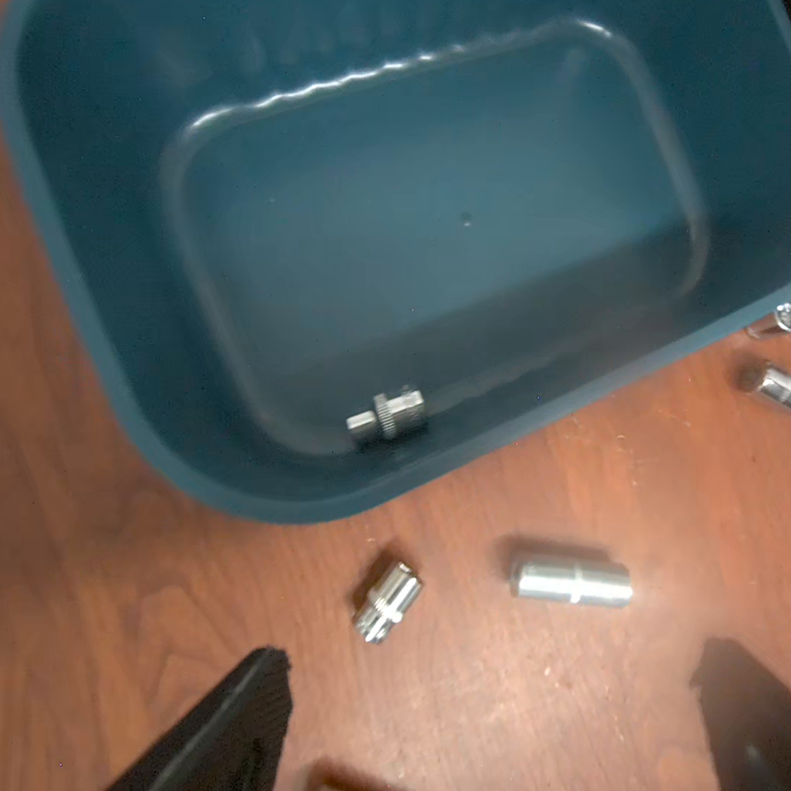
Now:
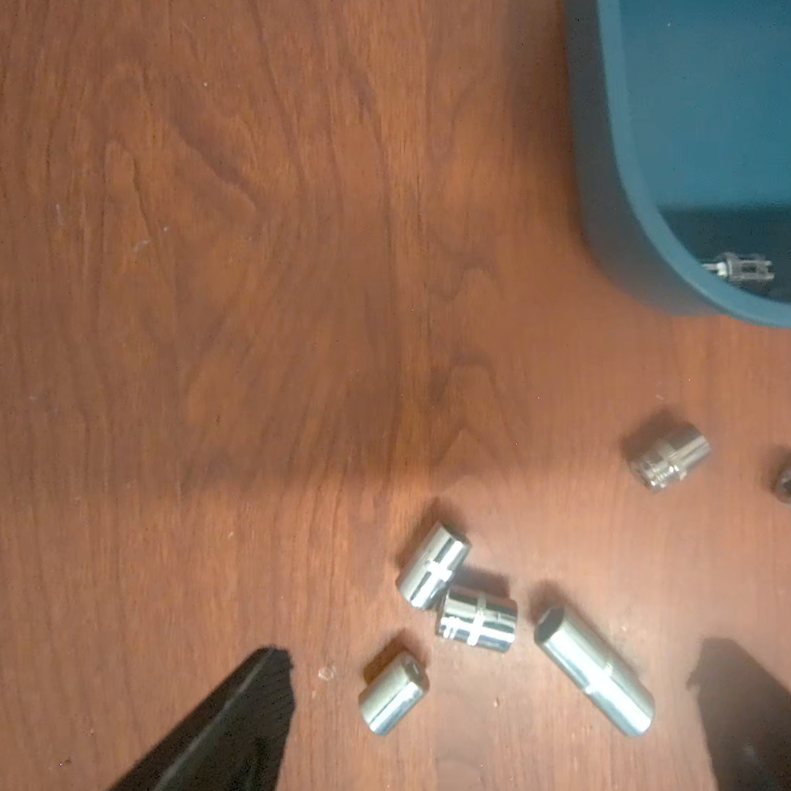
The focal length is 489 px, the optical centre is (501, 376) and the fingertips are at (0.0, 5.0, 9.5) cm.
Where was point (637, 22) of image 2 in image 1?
[239, 207]
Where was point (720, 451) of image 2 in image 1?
[446, 567]
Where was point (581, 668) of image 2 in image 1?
out of view
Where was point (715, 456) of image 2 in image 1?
[443, 573]
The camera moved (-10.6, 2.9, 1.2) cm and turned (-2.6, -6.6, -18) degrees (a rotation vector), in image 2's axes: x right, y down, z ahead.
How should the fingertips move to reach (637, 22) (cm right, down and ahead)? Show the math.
Match in image 1: (239, 207)
Lens distortion: small
With the camera's turn undone = (239, 207) rotated by (2.6, 6.6, 18) degrees = (368, 128)
Parallax in x = 368 - 637 = -269 px
Pixels from centre = 368 - 501 = -133 px
Depth = (focal length * move right - pixels from centre * move ahead) / parallax = (489 * (-10.6) - (-133) * 1.2) / (-269) = (-5183.4 - (-159.6)) / (-269) = -5023.8 / (-269) = 18.7 cm
Right of the camera ~ 5.2 cm
Down from the camera ~ -12.7 cm
From the fingertips = (right, down, depth) - fingertips = (5.2, -12.7, 18.7) - (0.0, 5.0, 9.5) = (5.2, -17.7, 9.2) cm
Would closing now pinch that exact spot? no
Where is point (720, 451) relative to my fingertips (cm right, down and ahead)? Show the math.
Match in image 1: (446, 567)
Lens distortion: small
With the camera's turn undone = (446, 567) rotated by (2.6, 6.6, 18) degrees = (451, 523)
Parallax in x = 451 - 720 = -269 px
Pixels from centre = 451 - 501 = -50 px
Depth = (focal length * move right - pixels from centre * move ahead) / parallax = (489 * (-10.6) - (-50) * 1.2) / (-269) = (-5183.4 - (-60)) / (-269) = -5123.4 / (-269) = 19.0 cm
Right of the camera ~ 8.5 cm
Down from the camera ~ 2.7 cm
From the fingertips = (right, down, depth) - fingertips = (8.5, 2.7, 19.0) - (0.0, 5.0, 9.5) = (8.5, -2.3, 9.5) cm
Would closing now pinch that exact spot? no
